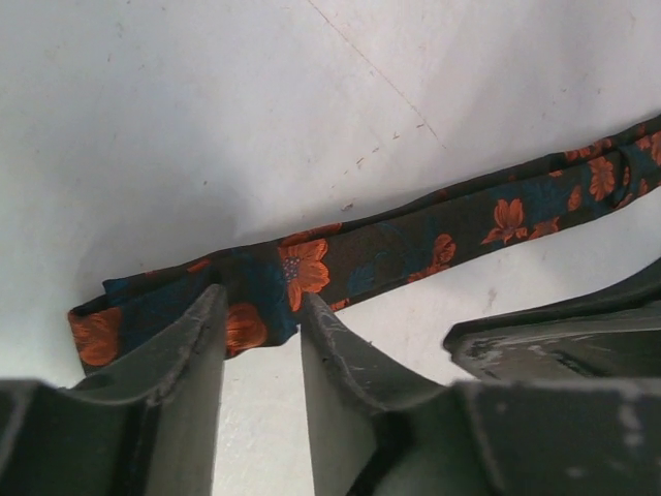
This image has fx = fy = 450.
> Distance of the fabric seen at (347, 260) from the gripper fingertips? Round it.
Approximately 6 centimeters
